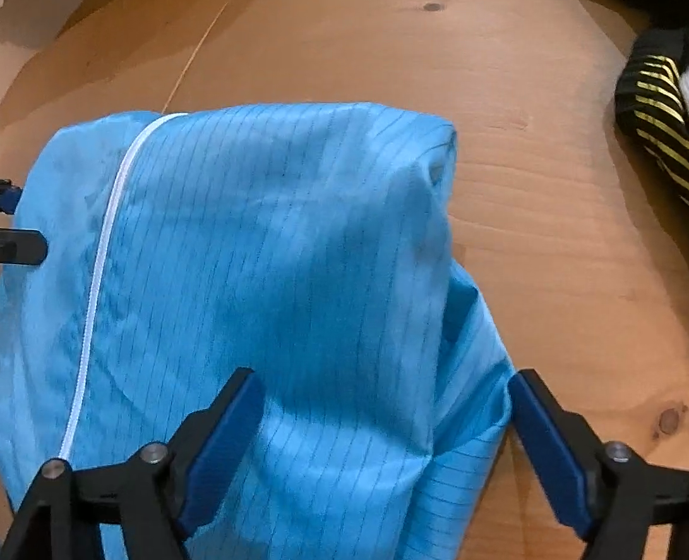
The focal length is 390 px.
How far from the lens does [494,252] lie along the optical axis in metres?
0.133

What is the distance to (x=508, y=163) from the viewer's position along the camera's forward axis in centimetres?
13.5

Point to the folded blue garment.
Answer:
(269, 290)

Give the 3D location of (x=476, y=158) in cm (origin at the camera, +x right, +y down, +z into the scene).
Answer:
(5.1, -4.8, 14.1)

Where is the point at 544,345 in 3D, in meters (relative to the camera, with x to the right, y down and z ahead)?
(0.067, 0.023, 0.119)

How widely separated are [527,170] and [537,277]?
1.63 inches

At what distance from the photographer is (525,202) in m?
0.129

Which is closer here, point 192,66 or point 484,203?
point 484,203

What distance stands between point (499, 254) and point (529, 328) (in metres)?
0.029

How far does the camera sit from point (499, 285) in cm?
13.0

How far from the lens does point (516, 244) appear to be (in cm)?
12.9

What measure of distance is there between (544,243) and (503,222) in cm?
1.7

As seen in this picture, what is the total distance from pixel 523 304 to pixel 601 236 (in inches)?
1.53

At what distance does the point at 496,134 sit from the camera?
14.1 cm

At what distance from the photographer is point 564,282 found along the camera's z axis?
11.9 centimetres

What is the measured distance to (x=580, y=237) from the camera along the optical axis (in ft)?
0.389
